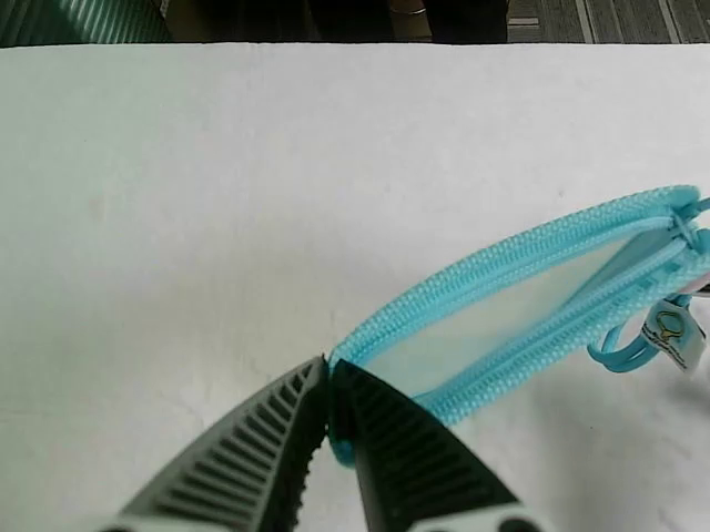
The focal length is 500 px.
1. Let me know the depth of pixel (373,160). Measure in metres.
0.375 metres
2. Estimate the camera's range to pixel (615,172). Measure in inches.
14.5 inches
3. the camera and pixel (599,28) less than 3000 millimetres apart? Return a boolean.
true
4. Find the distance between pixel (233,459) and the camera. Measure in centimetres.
9.1 centimetres
